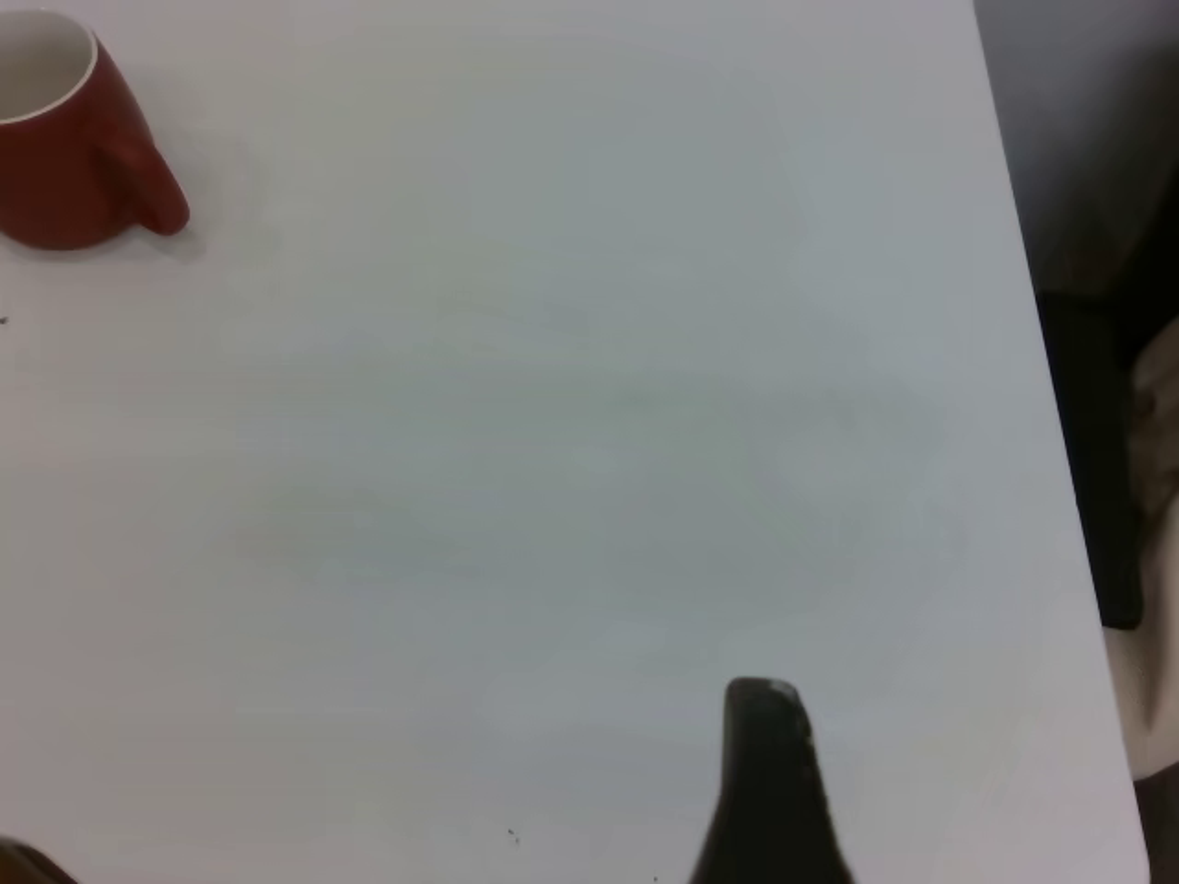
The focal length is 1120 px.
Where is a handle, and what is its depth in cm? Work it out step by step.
Pixel: (161, 210)
Endpoints: (119, 131), (175, 232)
Size in pixels = sqrt((175 - 119)^2 + (232 - 131)^2) = 115 px
Physical size ≈ 5.7 cm
Distance from the camera = focal length * physical size / size in pixels = 1120 * 5.7 / 115 = 55.5 cm
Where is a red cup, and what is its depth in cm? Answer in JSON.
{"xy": [83, 174], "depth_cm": 53.0}
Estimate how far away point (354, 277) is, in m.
0.57
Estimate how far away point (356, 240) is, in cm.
58.4
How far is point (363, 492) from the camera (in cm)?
51.3
